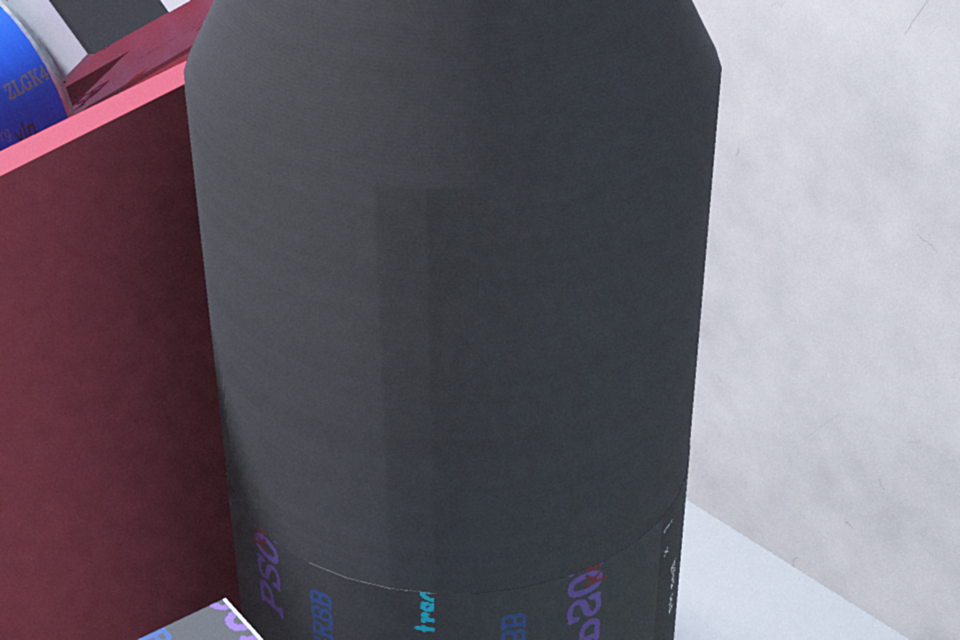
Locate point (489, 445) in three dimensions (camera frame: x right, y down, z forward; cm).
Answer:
(0.2, 2.0, 26.2)

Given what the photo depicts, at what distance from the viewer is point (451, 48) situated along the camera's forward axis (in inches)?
9.22

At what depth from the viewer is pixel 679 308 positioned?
271 mm

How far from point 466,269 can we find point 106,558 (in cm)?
11.6

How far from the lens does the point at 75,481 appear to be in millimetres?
304

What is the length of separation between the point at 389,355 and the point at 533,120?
4.3cm

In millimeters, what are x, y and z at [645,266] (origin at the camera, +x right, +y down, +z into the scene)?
(26, -8, 257)

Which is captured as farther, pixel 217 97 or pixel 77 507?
pixel 77 507

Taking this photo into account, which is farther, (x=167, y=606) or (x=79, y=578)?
(x=167, y=606)

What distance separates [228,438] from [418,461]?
0.046 meters

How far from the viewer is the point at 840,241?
0.795 meters

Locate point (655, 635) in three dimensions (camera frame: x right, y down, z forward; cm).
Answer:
(3.3, 5.9, 31.2)

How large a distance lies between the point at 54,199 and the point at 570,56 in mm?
94

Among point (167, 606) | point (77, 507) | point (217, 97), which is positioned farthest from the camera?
point (167, 606)

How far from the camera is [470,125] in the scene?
23.5 centimetres

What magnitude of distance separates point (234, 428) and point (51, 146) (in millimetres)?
57

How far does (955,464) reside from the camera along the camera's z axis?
794 mm

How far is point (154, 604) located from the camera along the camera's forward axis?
33.6cm

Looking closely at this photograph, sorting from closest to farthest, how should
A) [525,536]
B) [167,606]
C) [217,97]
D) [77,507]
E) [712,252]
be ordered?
[217,97] → [525,536] → [77,507] → [167,606] → [712,252]

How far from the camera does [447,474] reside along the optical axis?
0.265 meters

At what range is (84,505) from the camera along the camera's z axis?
12.15 inches

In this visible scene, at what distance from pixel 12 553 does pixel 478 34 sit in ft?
0.435

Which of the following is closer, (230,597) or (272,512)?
(272,512)
